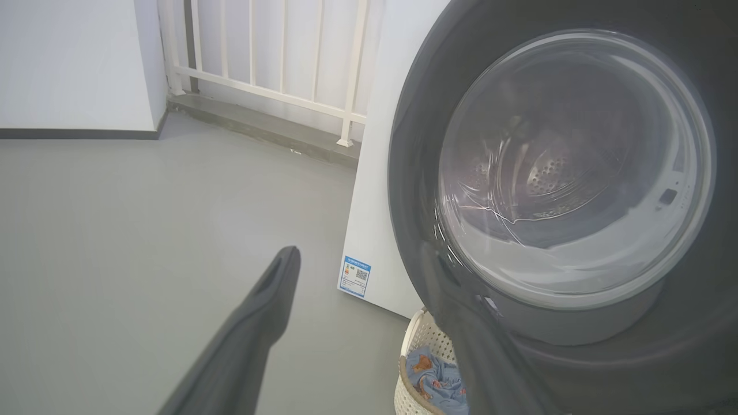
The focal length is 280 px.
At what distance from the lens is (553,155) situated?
471 millimetres

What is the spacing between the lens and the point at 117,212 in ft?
2.823

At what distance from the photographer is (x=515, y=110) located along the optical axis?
45.4cm

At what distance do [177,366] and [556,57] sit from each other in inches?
31.83

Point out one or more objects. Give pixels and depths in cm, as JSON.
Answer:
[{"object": "white railing", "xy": [252, 57], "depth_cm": 146.4}]

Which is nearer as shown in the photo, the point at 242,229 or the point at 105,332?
the point at 105,332

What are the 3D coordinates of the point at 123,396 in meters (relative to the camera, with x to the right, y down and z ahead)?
(-0.418, 0.294, 0.461)

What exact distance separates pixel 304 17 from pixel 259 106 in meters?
0.588

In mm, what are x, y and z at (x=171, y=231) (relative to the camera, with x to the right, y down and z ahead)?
(-586, 25, 832)

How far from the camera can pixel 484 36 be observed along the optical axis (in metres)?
0.374

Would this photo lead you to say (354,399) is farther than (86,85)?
No

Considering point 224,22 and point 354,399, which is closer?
point 354,399

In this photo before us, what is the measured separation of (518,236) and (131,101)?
5.308 feet

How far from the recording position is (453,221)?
0.555 m

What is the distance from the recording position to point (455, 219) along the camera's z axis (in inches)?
21.79

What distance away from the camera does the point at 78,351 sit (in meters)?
0.503

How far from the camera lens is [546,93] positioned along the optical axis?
42.3cm

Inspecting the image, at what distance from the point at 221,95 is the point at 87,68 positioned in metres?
0.677
